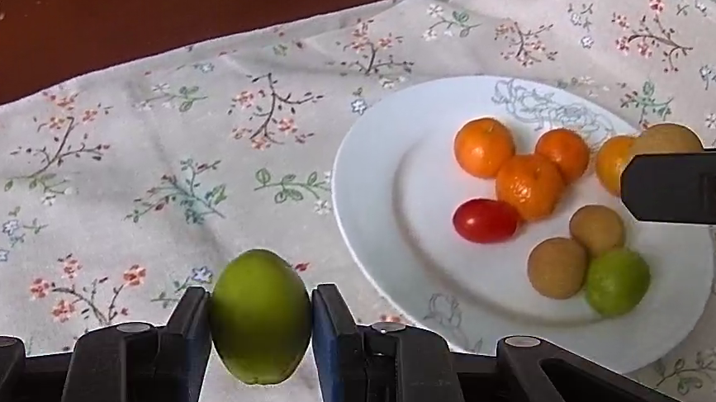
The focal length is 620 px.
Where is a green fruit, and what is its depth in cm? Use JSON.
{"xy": [261, 317], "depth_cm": 14.0}
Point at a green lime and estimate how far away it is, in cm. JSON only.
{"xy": [616, 280], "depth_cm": 22.9}
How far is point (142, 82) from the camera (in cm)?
36.6
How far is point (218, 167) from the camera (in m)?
0.324
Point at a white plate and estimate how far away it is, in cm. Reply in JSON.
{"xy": [379, 210], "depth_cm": 28.6}
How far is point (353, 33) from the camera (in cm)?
42.2
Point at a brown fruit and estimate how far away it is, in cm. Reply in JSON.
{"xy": [665, 139], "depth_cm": 15.4}
